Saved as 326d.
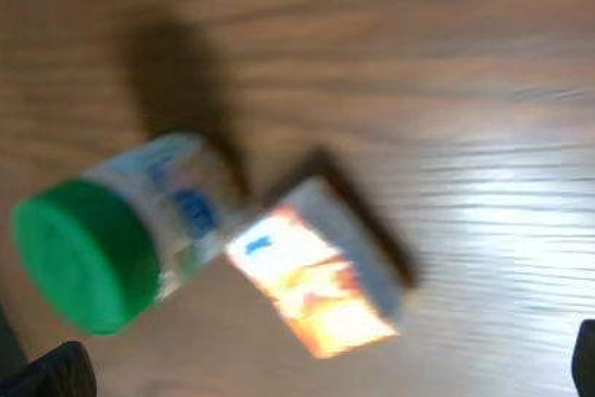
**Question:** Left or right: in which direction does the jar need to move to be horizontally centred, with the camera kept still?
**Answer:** right

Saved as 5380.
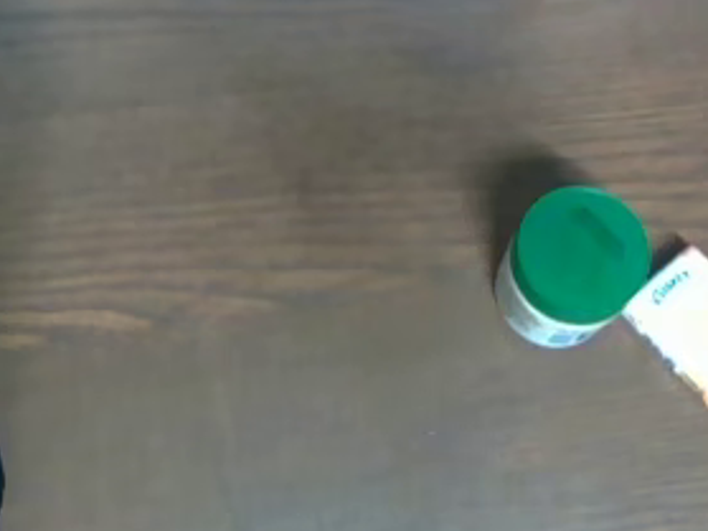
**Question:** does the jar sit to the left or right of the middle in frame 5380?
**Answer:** right

